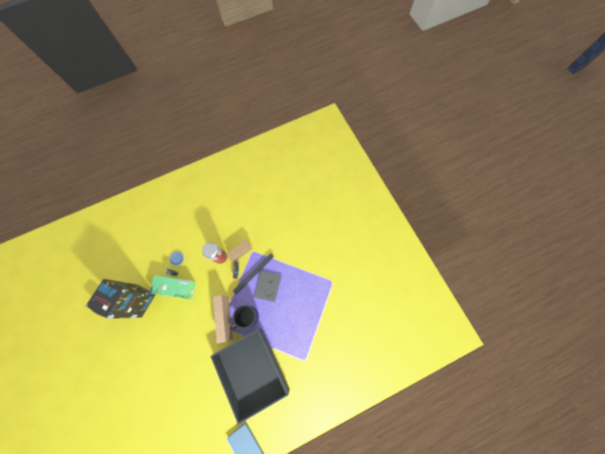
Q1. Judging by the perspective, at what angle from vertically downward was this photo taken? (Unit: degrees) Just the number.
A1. 17

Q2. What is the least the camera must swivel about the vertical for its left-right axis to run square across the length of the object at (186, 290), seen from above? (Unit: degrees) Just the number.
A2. 77

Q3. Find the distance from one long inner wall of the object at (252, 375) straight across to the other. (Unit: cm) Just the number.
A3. 16.1

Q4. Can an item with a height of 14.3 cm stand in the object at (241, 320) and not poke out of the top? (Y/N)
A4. N

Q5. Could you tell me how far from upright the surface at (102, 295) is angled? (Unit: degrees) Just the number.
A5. 90

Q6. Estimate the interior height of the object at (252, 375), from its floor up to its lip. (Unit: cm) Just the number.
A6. 7.2

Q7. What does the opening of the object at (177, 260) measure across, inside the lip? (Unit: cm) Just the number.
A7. 4.8

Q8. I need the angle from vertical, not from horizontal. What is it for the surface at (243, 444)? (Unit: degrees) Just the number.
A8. 90

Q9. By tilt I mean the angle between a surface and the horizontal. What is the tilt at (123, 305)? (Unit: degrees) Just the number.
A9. 90

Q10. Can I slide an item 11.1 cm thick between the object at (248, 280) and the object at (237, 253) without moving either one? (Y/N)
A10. N

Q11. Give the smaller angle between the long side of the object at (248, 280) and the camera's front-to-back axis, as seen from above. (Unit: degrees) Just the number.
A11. 48

